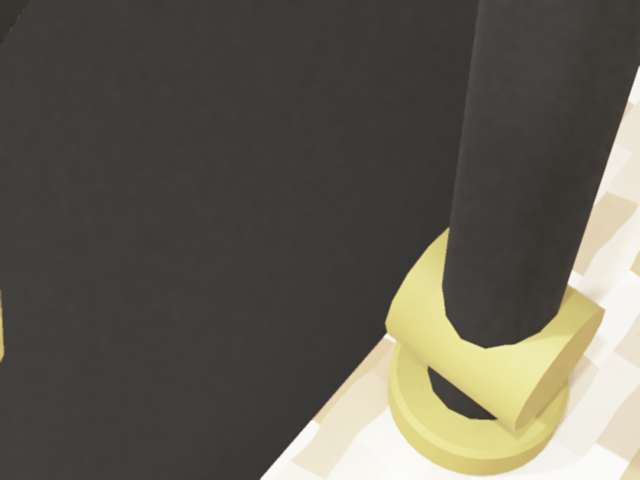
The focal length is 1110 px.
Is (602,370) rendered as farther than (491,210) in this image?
Yes

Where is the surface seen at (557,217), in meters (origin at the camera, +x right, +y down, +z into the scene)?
(0.109, -0.010, 0.509)

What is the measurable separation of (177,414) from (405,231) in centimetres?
47.4

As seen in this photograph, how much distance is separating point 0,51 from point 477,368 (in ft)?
5.18

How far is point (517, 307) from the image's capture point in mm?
581

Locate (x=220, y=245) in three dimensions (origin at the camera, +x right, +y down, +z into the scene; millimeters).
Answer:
(-159, 9, 1768)

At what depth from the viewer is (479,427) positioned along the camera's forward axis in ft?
2.30

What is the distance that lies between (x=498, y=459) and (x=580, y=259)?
0.19 m

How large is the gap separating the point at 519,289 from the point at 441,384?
149mm

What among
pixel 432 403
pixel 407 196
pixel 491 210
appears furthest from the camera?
pixel 407 196

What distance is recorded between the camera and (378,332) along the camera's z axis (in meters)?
1.68

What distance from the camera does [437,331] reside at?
64.0 centimetres

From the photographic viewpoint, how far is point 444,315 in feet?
2.09

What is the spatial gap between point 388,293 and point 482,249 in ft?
3.87

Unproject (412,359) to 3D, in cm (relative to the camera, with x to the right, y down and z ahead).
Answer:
(6.1, 7.9, 72.7)

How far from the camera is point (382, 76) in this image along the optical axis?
6.493 ft

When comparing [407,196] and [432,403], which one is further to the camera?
[407,196]

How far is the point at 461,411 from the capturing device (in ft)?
2.30

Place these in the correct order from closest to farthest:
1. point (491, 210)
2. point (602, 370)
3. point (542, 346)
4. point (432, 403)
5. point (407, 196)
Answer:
point (491, 210)
point (542, 346)
point (432, 403)
point (602, 370)
point (407, 196)

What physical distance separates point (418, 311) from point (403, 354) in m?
0.09

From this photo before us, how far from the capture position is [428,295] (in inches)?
25.19

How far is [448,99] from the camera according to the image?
6.398 feet

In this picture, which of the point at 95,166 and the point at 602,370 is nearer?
the point at 602,370
